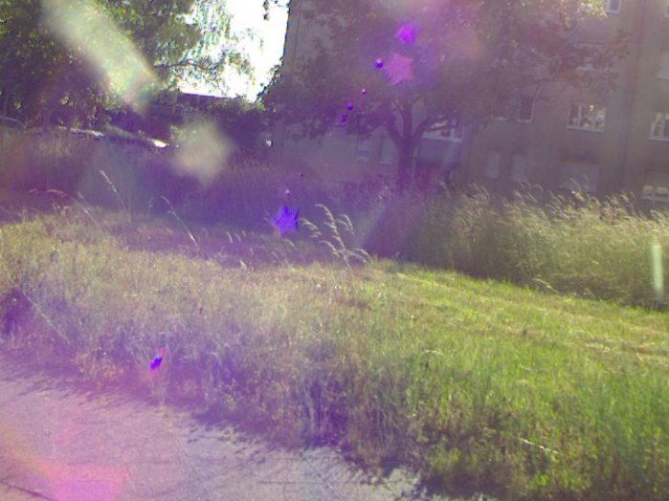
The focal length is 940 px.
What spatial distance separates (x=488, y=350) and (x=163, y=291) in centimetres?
268

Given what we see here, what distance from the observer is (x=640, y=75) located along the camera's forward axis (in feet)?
140

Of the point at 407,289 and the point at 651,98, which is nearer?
the point at 407,289

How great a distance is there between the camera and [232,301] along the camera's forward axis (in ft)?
23.4

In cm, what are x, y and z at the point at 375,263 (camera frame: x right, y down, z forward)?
(52, 15, 1226)

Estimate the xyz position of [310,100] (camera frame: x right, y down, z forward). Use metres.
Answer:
(-0.80, -4.69, 30.48)

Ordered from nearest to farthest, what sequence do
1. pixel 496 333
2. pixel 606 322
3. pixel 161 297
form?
pixel 161 297 < pixel 496 333 < pixel 606 322

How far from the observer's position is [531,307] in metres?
10.7

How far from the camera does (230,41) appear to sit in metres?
48.0

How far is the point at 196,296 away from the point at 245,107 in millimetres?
39986

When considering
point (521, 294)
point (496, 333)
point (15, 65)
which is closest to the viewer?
point (496, 333)

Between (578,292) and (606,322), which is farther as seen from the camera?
(578,292)

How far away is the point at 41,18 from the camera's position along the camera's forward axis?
21.5m

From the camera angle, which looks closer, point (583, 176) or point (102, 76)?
point (102, 76)

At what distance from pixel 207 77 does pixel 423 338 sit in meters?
39.3

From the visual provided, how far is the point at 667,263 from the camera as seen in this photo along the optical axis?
13.0m

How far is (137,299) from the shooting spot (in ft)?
22.4

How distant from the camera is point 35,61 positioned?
70.9ft

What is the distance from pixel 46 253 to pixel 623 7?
128 feet

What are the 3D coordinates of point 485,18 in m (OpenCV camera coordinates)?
(4.49, -6.64, 27.73)

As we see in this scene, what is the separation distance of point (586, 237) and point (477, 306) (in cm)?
414

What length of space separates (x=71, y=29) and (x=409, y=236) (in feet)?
39.3

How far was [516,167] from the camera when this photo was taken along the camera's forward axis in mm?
44490
